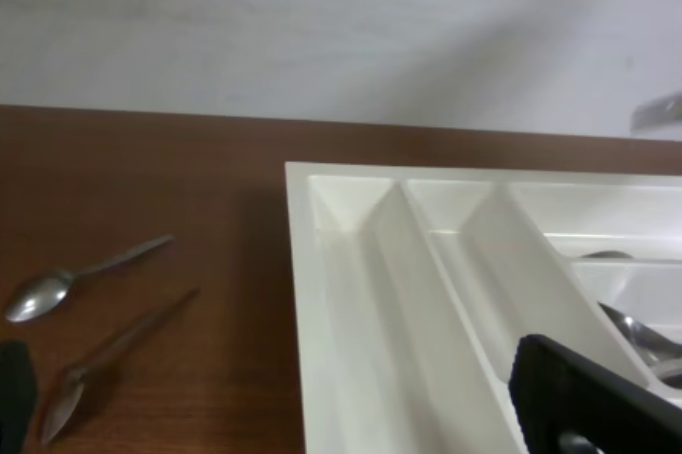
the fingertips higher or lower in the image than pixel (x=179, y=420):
Higher.
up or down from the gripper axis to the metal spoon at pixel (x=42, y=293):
Down.
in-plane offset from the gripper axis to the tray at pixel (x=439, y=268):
Right by 10 centimetres, down by 12 centimetres.
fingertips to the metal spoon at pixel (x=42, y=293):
28 centimetres.
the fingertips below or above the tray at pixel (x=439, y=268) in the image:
Below.
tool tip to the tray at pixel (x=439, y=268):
25 centimetres.
